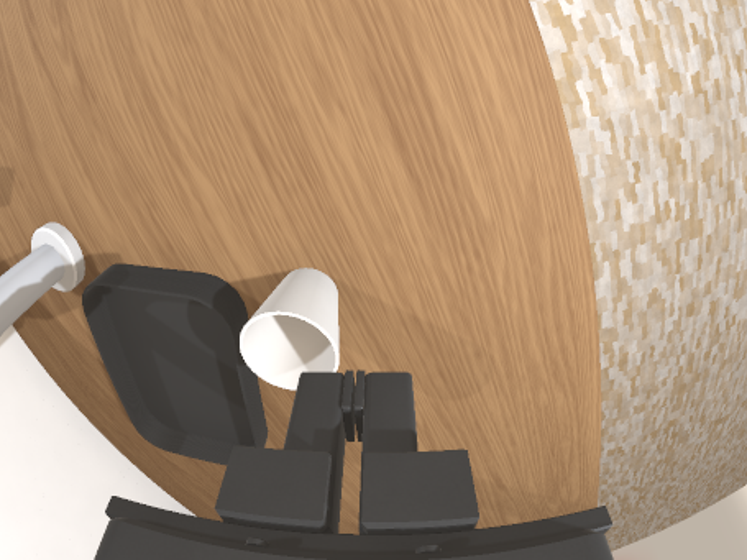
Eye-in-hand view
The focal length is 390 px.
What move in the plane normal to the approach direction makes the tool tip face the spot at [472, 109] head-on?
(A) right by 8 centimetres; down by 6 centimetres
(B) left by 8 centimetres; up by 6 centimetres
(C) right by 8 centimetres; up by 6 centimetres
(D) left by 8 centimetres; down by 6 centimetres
C
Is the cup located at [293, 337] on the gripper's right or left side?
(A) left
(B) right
A
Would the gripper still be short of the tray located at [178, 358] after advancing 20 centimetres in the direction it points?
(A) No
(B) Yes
B
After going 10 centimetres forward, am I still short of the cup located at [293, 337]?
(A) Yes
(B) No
A
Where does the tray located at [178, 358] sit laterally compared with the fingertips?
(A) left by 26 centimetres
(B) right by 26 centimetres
A
